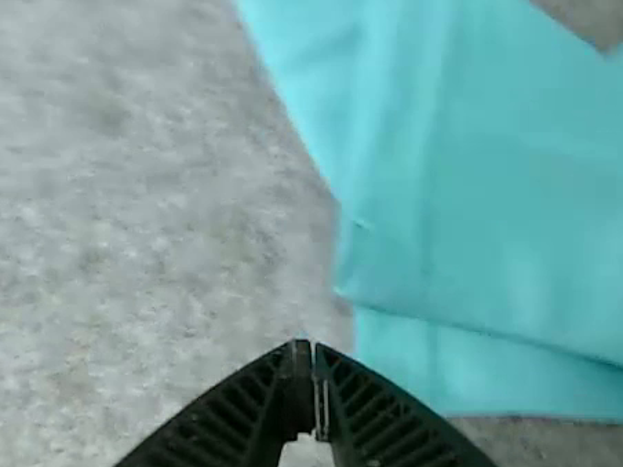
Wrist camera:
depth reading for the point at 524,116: 15.1 centimeters
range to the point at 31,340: 16.7 centimeters
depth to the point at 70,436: 16.9 centimeters
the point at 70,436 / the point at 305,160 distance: 9.7 centimeters
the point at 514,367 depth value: 15.8 centimeters
